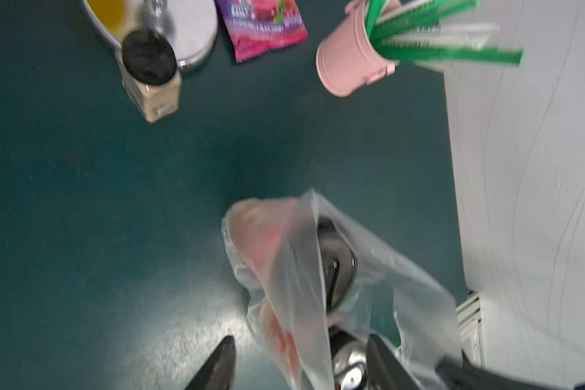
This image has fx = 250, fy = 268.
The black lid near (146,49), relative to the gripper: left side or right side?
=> Left.
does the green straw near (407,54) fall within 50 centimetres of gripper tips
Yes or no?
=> Yes.
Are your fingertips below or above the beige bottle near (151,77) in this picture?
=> Below.
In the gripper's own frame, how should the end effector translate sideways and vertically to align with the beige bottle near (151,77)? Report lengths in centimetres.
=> Left: 12.7 centimetres / up: 9.1 centimetres.
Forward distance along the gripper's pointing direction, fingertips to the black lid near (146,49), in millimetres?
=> About 185 millimetres.
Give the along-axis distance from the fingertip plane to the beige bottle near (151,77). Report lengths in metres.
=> About 0.175 metres.
